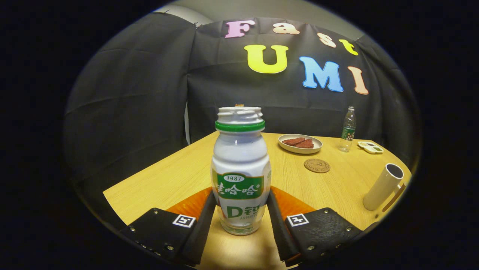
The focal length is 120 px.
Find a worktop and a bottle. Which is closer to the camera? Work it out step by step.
Worktop: pixel (168, 179), depth ≈ 24.5 cm
Bottle: pixel (241, 168), depth ≈ 8.8 cm
Comparison: 8.8 < 24.5
Answer: bottle
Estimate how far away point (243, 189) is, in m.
0.091
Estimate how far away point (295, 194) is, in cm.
20.2
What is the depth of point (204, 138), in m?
0.583
